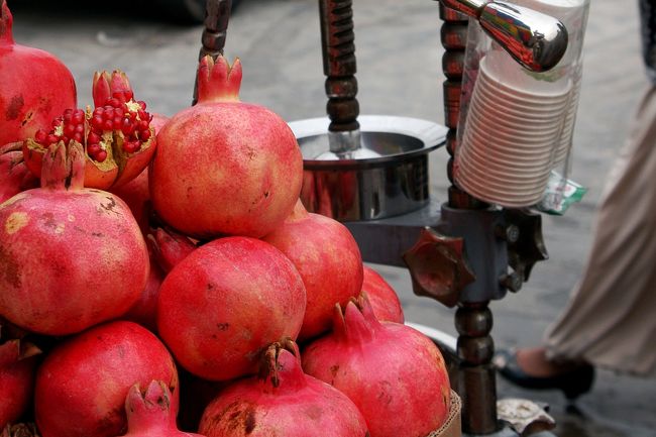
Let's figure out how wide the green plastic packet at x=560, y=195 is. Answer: 4.2 cm
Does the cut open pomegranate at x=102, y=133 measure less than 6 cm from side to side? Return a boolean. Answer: false
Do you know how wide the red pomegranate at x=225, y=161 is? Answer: 9.8 cm
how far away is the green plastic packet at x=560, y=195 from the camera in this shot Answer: 124.9 cm
